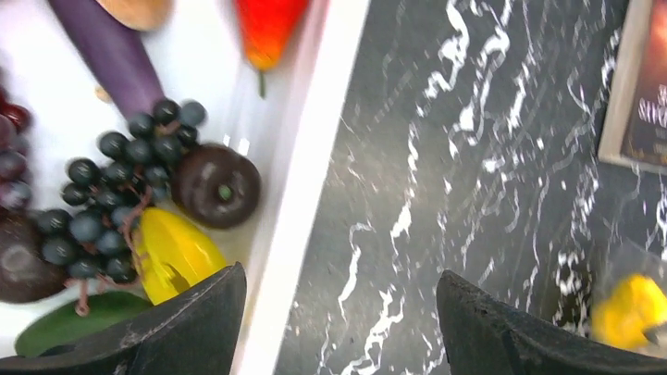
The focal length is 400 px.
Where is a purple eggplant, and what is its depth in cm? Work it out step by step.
Location: (107, 42)
Edge pixels: (86, 64), (136, 31)
Size in pixels = sqrt((136 - 86)^2 + (64 - 31)^2) = 60 px
True size: about 4.0 cm
Depth = focal length * true size / size in pixels = 400 * 4.0 / 60 = 26.7 cm
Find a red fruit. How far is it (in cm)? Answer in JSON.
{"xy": [18, 115], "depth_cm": 27.2}
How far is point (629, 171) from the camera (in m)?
0.401
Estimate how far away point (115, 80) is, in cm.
26.6
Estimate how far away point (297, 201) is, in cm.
19.4
